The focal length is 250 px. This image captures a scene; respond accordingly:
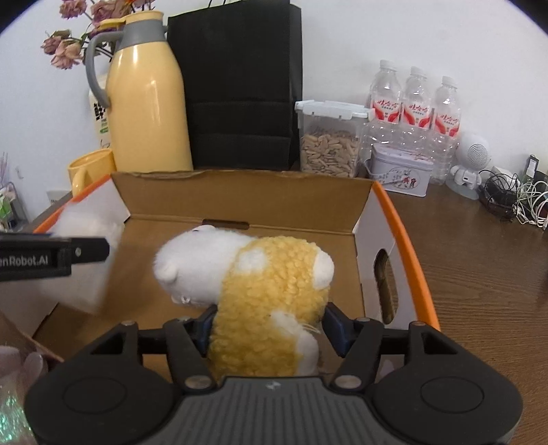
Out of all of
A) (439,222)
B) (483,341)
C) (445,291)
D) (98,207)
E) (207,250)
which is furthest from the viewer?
(439,222)

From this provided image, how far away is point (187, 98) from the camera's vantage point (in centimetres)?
41.1

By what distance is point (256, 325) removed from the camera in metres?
0.103

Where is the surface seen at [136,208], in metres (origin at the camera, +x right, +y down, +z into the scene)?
(-0.184, -0.052, 0.301)

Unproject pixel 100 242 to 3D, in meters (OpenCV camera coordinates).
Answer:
(-0.113, -0.003, 0.138)

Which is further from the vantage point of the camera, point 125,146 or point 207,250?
point 125,146

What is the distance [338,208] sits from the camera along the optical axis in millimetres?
270

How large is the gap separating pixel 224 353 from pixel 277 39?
16.74 inches

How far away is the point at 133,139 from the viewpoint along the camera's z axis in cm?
32.1

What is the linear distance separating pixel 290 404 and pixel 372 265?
0.178m

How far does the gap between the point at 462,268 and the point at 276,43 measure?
41.7 centimetres

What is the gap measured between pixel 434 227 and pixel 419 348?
0.307 m

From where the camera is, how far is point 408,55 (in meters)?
0.338

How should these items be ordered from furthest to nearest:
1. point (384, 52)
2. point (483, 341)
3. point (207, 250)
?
point (384, 52) > point (483, 341) > point (207, 250)

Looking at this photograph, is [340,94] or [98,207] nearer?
[98,207]

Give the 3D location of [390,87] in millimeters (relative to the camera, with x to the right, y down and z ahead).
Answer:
(216, -299, 371)

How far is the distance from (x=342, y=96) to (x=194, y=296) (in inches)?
18.77

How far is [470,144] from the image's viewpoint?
0.355 metres

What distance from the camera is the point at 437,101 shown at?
0.352m

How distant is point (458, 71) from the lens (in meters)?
0.315

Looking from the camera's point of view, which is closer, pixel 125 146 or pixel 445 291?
pixel 445 291

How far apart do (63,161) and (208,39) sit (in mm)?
844

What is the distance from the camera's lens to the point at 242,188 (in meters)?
0.270
